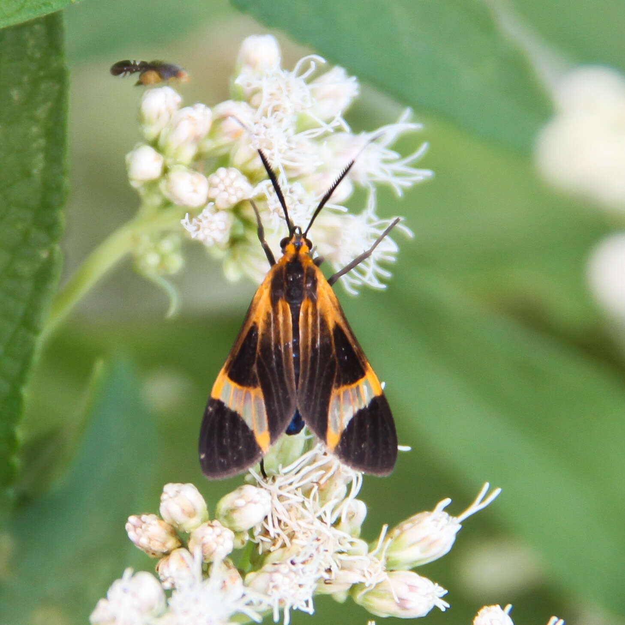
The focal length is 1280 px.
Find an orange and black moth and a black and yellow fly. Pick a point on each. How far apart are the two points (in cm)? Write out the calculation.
Orange and black moth: pixel (297, 368), depth ≈ 8.4 cm
Black and yellow fly: pixel (149, 71), depth ≈ 8.2 cm
Gap in the image plane ≈ 2.1 cm
Depth gap = 8.4 - 8.2 = 0.2 cm
Total distance = √(gap in the image plane² + depth gap²) = √(2.1² + 0.2²) = 2.1 cm
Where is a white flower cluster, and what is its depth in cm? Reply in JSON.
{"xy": [293, 150], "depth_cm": 8.4}
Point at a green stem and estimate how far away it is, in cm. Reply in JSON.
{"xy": [103, 262], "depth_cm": 8.3}
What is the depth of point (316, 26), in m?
0.079
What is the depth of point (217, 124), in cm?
8.3
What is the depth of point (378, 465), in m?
0.080
